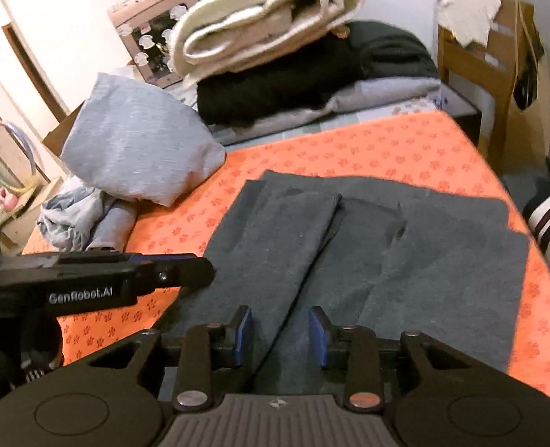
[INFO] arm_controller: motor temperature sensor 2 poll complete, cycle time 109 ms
> Farther one, the surface at (339, 99) or the surface at (418, 142)? Use a full sentence.
Depth comparison of the surface at (339, 99) and the surface at (418, 142): the farther is the surface at (339, 99).
> What is the direct line distance between the dark grey garment near (370, 249) and the surface at (418, 142)? Reply in plain English.
Straight-line distance, the dark grey garment near (370, 249) to the surface at (418, 142): 6.0 inches.
> The orange flowered table cover near (366, 146) — depth? Use a full sentence.
Looking through the camera, the orange flowered table cover near (366, 146) is about 11.7 inches away.
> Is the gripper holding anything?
No, the gripper is open and isn't holding anything.
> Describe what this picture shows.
A dark grey garment is spread out on an orange patterned cloth in front of a black gripper, with more folded fabric piled behind it.
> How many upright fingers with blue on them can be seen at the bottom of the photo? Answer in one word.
Two
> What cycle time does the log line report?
The log line reports a cycle time of 109 ms.
